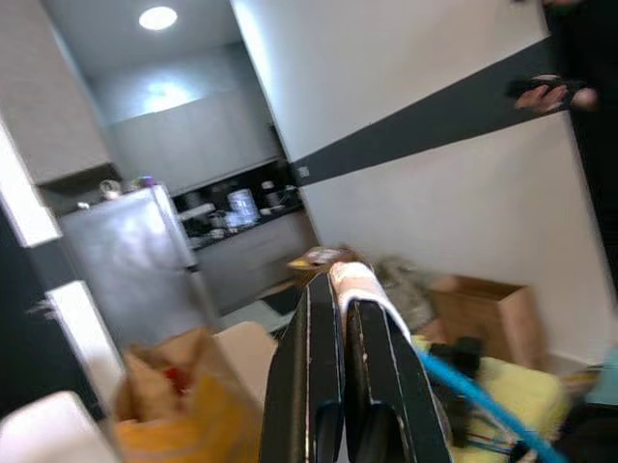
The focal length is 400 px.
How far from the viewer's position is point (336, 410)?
65mm

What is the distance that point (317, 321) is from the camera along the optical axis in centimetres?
8.0

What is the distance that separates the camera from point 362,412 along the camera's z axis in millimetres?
69

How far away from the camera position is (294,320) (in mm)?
84

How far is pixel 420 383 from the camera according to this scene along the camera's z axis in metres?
0.071

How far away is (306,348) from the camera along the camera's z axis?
7.4 centimetres

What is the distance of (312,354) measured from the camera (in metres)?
0.073

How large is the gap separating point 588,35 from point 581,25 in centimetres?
3.0

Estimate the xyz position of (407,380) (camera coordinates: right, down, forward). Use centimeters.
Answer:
(1.8, 2.8, 7.1)

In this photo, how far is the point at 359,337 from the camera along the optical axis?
0.079 metres

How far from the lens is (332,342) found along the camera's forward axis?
7.6cm

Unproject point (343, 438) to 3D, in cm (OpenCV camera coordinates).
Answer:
(0.6, 3.9, 7.2)

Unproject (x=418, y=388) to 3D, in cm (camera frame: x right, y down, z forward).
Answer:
(1.9, 2.9, 7.0)
